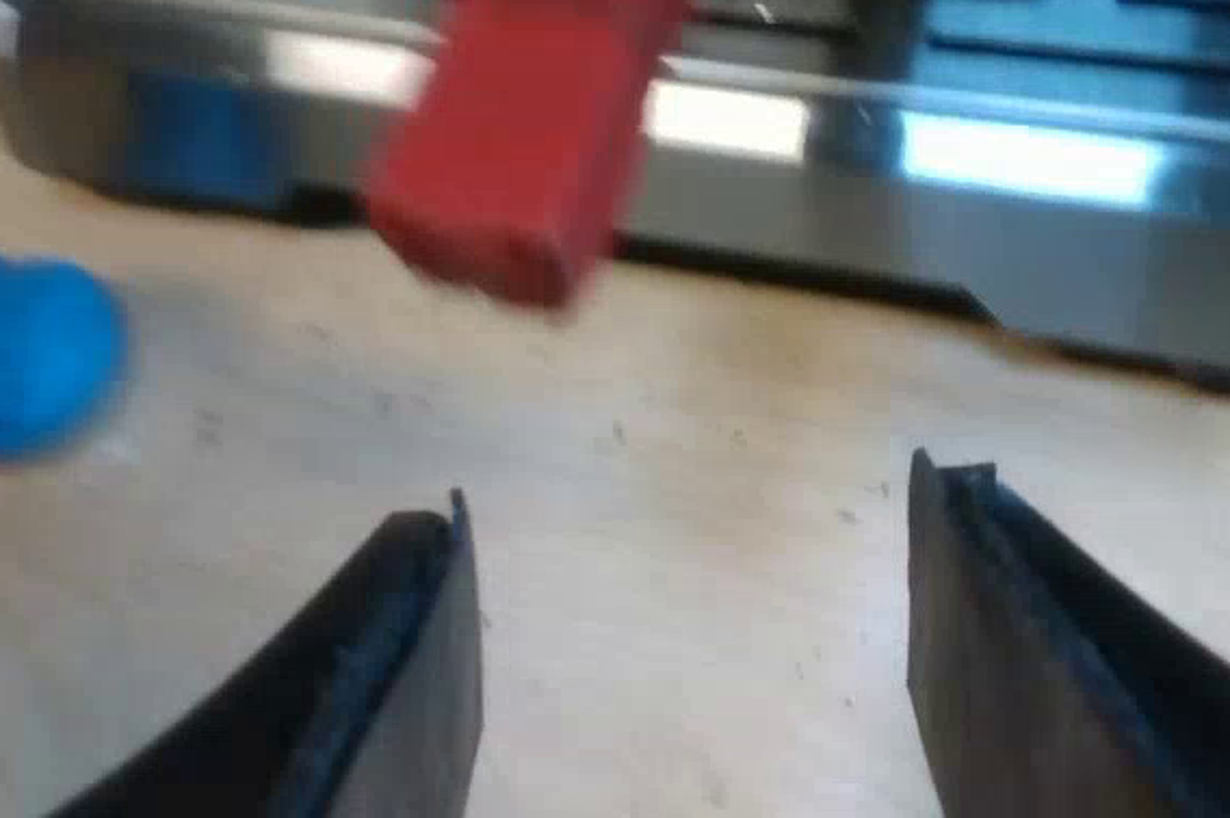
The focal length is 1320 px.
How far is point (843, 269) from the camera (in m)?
0.270
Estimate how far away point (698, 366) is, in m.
0.294
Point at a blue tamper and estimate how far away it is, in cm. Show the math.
Position in the image: (20, 353)
Edge pixels: (40, 258), (40, 453)
Size in pixels = 453 − 258 = 195 px
Actual size ≈ 4.4 cm
Depth = focal length × actual size / size in pixels = 1320 × 4.4 / 195 = 29.8 cm
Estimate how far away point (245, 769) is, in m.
0.079
